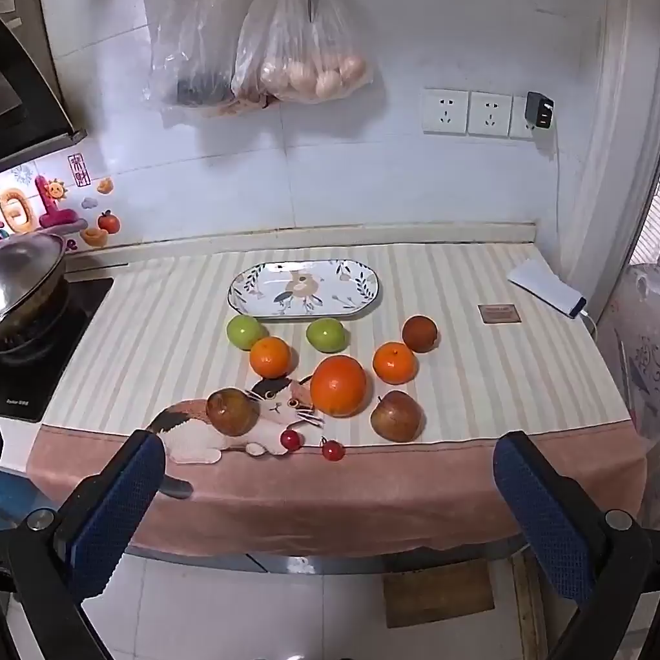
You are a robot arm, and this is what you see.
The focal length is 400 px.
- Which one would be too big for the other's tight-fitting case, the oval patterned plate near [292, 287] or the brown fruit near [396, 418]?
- The oval patterned plate
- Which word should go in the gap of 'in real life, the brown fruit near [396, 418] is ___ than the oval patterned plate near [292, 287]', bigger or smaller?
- Smaller
